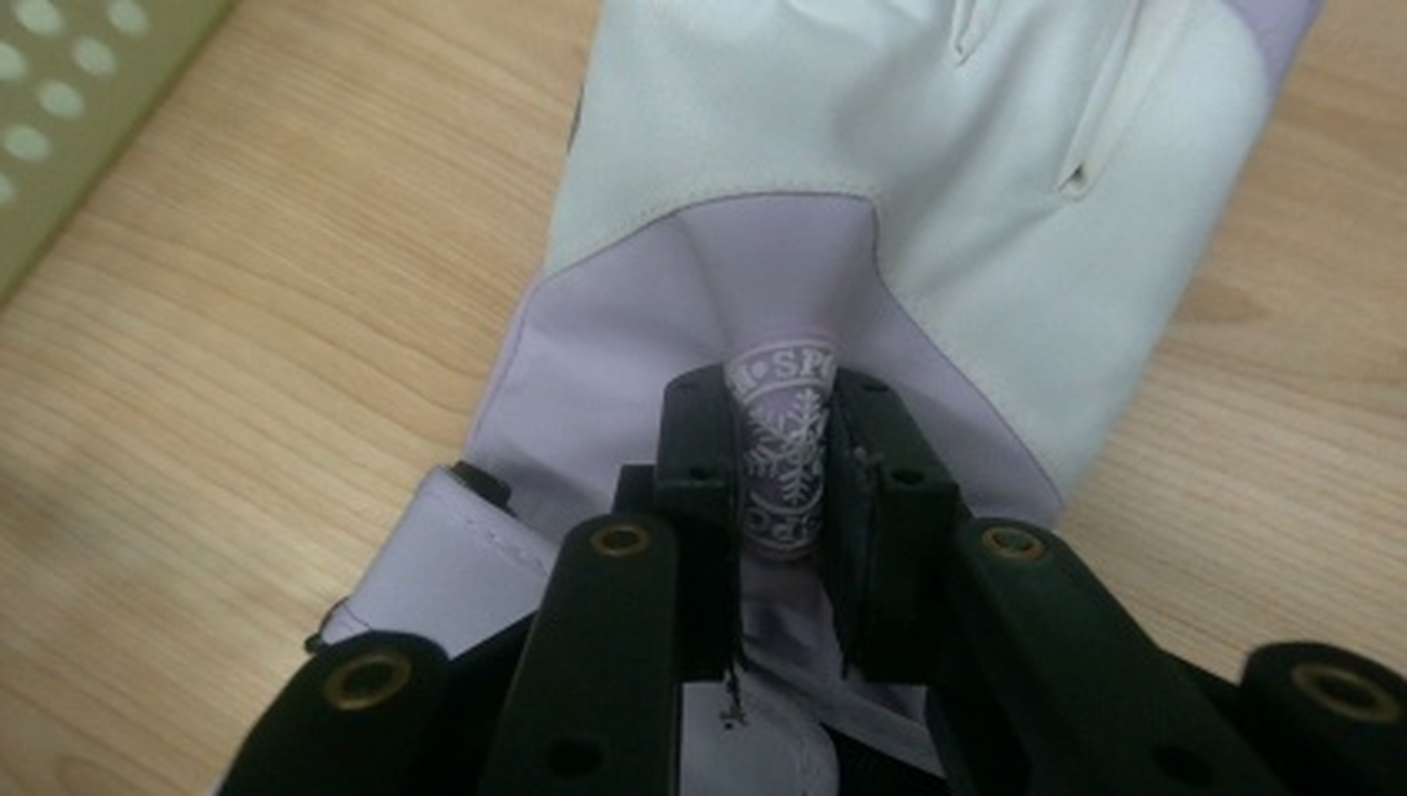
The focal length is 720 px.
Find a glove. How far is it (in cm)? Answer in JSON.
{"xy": [970, 243], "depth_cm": 10.1}
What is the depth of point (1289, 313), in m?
0.167
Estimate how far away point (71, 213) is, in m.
0.213
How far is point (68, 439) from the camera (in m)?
0.196
